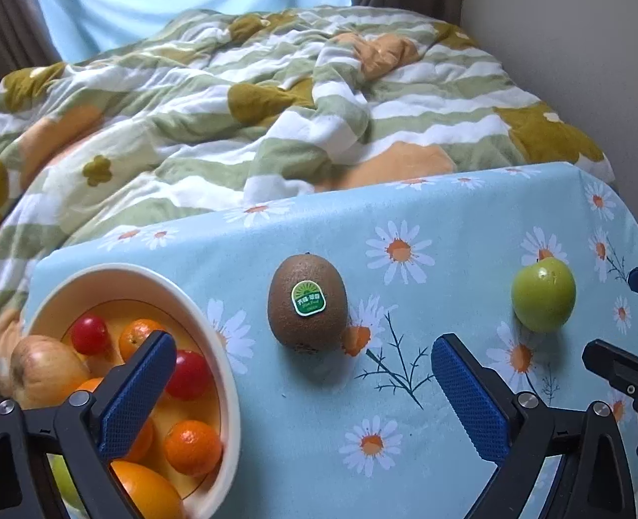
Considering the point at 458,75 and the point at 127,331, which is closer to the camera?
the point at 127,331

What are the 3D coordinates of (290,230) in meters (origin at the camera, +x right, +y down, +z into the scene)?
(-0.022, -0.022, 0.238)

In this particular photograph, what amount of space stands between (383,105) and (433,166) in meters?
0.244

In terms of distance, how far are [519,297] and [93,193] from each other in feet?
2.200

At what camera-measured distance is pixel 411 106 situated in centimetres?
58.5

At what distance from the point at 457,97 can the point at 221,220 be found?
2.085 feet

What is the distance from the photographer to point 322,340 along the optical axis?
0.581ft

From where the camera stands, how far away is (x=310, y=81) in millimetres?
592

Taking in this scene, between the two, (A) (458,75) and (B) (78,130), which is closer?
(B) (78,130)

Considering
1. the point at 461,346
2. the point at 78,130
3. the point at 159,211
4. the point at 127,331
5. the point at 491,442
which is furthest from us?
the point at 78,130

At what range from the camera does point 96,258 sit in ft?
0.753

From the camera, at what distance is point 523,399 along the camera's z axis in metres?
0.067

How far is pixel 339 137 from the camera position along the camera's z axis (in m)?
0.453

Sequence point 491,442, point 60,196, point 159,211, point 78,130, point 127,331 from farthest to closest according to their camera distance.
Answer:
point 78,130 > point 60,196 > point 159,211 > point 127,331 > point 491,442

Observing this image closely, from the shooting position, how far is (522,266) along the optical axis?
0.223m

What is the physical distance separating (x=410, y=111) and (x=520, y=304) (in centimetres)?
52.3

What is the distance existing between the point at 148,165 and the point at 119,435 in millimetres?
570

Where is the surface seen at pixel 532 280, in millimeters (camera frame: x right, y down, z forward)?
(149, 16, 176)

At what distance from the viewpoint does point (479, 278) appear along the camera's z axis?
219 mm

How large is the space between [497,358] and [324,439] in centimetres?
13.7

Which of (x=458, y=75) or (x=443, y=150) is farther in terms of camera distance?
(x=458, y=75)

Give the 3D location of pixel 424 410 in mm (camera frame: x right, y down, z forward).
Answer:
(71, 102, 180)

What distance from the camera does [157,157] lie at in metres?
0.507
